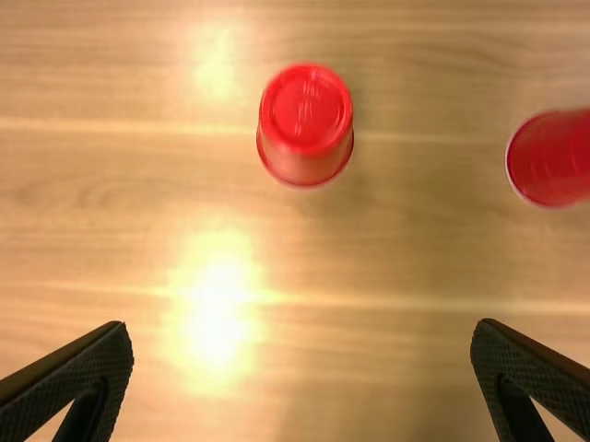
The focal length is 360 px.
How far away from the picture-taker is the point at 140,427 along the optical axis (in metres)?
0.37

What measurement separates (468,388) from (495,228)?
0.16m

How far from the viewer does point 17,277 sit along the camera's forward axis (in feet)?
1.18

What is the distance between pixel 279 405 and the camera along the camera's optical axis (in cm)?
36.3

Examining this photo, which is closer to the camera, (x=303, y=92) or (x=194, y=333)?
(x=303, y=92)

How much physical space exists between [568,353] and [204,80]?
451 millimetres

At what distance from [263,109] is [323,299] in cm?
19.9

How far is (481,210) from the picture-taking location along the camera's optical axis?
0.35 m

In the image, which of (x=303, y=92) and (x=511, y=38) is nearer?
(x=303, y=92)

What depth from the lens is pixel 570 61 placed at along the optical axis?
344 mm

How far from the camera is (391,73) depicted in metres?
0.35

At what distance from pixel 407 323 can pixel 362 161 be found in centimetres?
16.7

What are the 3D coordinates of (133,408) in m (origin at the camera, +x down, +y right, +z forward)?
(0.194, -0.169, 0.365)

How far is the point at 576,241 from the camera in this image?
35.3 centimetres

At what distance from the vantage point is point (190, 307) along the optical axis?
0.36 metres

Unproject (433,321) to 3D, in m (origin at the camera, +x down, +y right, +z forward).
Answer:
(0.102, 0.135, 0.358)

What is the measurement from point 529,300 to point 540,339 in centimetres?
4.1

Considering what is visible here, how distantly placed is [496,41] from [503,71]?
29 mm

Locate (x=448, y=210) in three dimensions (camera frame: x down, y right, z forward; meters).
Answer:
(-0.009, 0.147, 0.352)

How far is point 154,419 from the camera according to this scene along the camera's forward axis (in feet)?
1.20
